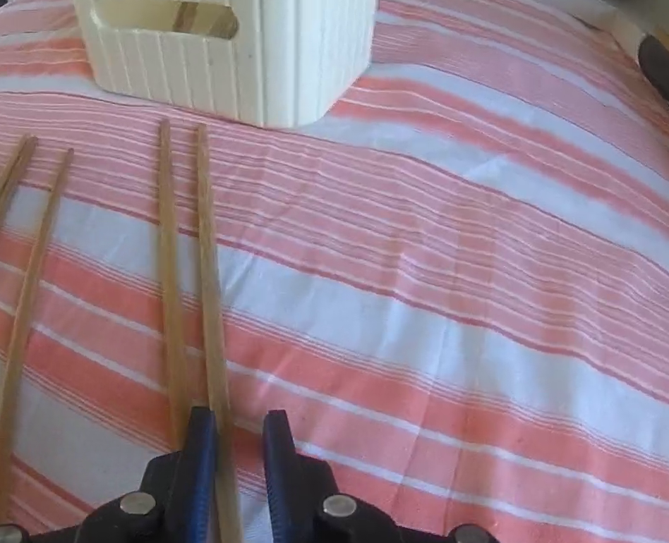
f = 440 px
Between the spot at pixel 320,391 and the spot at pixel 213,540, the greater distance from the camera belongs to the spot at pixel 320,391.
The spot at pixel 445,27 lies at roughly 338 millimetres from the camera.
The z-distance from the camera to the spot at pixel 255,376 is 135 millimetres.
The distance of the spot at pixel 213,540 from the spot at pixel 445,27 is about 401 millimetres.
